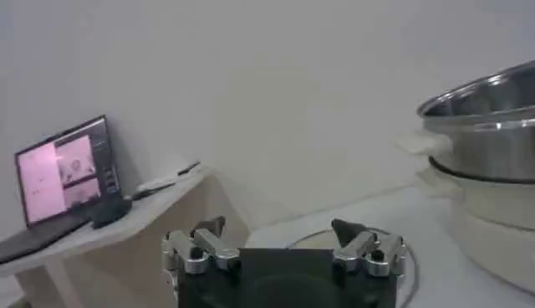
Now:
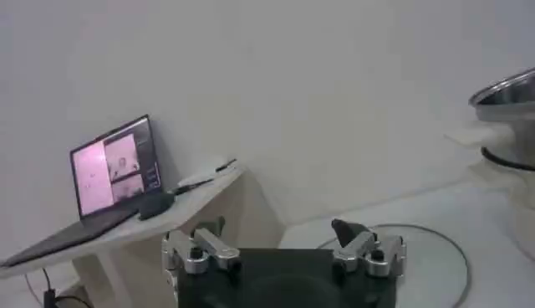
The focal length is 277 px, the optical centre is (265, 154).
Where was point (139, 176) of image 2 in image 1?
[95, 180]
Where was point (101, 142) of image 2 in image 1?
[52, 144]
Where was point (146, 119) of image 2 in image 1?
[103, 119]
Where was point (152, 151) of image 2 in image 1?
[110, 153]
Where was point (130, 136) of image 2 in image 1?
[85, 137]
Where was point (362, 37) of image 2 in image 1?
[324, 44]
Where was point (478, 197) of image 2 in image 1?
[428, 200]
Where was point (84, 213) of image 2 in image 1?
[31, 220]
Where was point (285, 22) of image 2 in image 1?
[249, 25]
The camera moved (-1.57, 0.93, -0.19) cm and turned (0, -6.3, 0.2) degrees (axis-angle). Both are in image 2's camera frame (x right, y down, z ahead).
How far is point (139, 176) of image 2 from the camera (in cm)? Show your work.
Match in image 1: (95, 180)
Lens distortion: small
With the camera's turn undone = (95, 180) rotated by (0, 6.3, -0.2) degrees = (135, 179)
Parallax in x = 135 - 139 = -4 px, too small to triangulate
Estimated depth: about 86.2 cm
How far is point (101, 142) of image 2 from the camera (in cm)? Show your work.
Match in image 1: (52, 144)
Lens distortion: small
With the camera's turn undone = (52, 144) rotated by (0, 6.3, -0.2) degrees = (97, 145)
Parallax in x = 97 - 101 = -4 px, too small to triangulate
Estimated depth: about 93.7 cm
